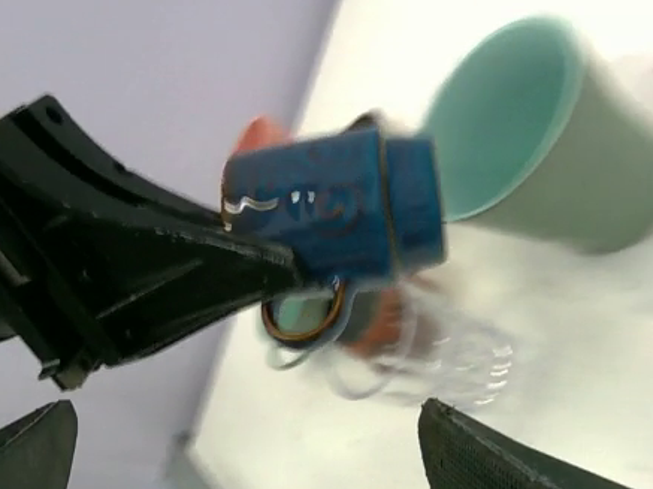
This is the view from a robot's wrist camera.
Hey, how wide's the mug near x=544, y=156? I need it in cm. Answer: Side to side, the width of the mug near x=544, y=156 is about 8.9 cm.
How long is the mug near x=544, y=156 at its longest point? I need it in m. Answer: Tip to tip, the mug near x=544, y=156 measures about 0.134 m.
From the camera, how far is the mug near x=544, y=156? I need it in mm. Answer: The camera sees the mug near x=544, y=156 at a depth of 255 mm.
